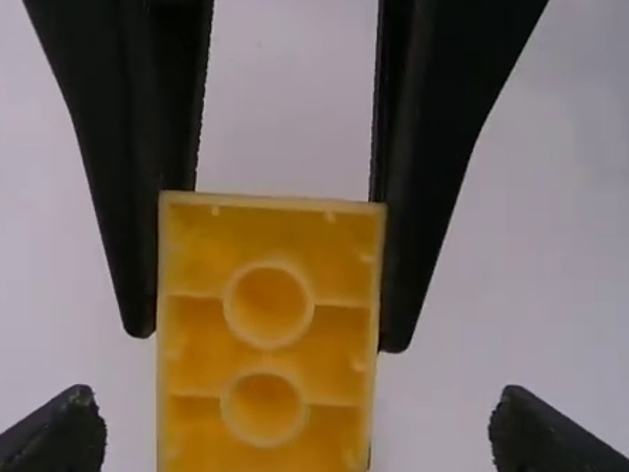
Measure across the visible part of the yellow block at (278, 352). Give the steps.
Physical size ≈ 3.2 cm
Edge pixels: (158, 346), (374, 358)
Size in the image = √((374 - 158)² + (358 - 346)²) = 216 px
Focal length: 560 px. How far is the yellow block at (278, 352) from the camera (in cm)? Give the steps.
Distance from the camera = focal length · physical size / size in the image = 560 · 3.2 / 216 = 8.3 cm
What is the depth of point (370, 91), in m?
0.386
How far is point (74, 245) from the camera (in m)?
0.334
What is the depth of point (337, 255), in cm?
7.9
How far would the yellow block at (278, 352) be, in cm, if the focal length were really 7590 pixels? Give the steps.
Distance from the camera = focal length · physical size / size in the image = 7590 · 3.2 / 216 = 112.4 cm
